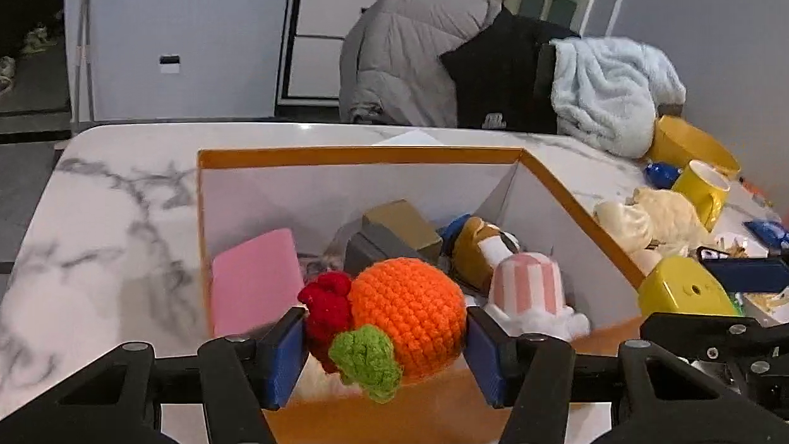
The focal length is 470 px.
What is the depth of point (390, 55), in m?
1.025
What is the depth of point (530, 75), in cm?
85.4
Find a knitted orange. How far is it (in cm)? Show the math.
Location: (405, 296)
Edge pixels: (369, 267), (455, 357)
Span in the image = √((455 - 369)² + (357 - 267)²) = 124 px
Physical span ≈ 3.8 cm
Distance from the camera = focal length × physical span / span in the image = 470 × 3.8 / 124 = 14.4 cm
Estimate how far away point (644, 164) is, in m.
0.778
